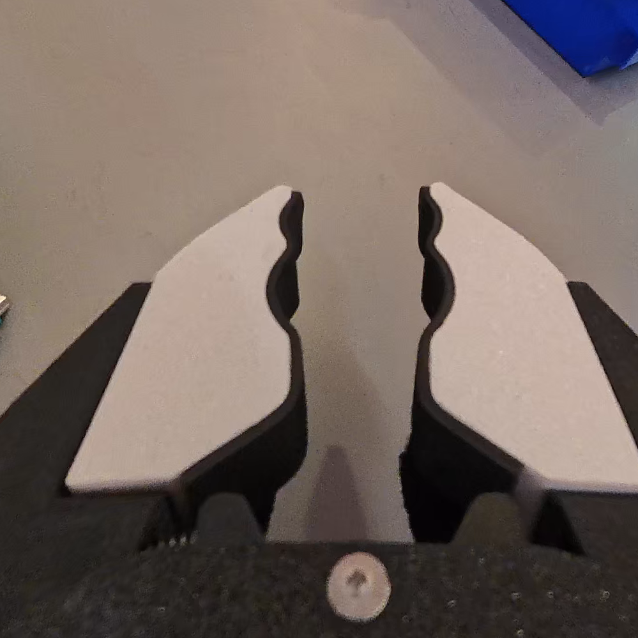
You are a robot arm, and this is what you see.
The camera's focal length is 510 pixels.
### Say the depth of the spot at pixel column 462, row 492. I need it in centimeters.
~7.6 centimeters

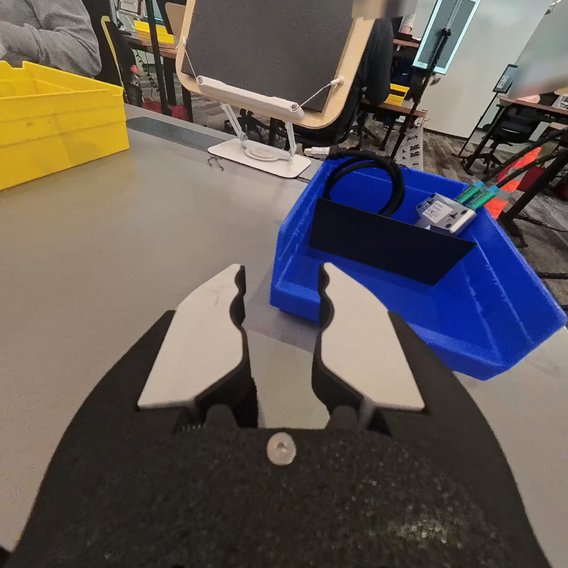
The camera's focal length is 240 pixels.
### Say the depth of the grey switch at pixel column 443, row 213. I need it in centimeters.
~32.8 centimeters

